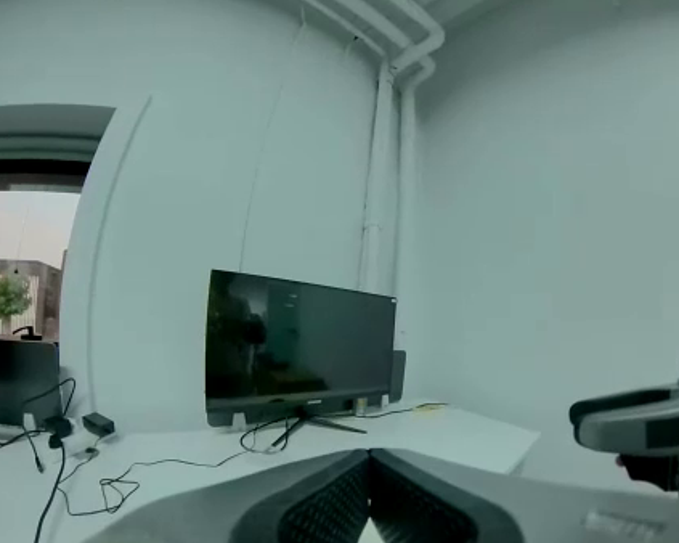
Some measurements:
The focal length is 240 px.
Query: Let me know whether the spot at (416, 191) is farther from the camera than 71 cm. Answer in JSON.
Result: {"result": true}
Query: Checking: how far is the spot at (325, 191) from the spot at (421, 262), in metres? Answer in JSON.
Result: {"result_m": 0.598}
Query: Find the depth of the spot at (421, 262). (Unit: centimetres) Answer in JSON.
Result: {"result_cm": 123.8}
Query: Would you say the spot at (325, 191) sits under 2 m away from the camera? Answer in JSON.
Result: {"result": true}
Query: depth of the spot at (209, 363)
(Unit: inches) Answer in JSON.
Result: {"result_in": 21.0}
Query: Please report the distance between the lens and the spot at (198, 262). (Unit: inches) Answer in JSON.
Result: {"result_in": 29.3}
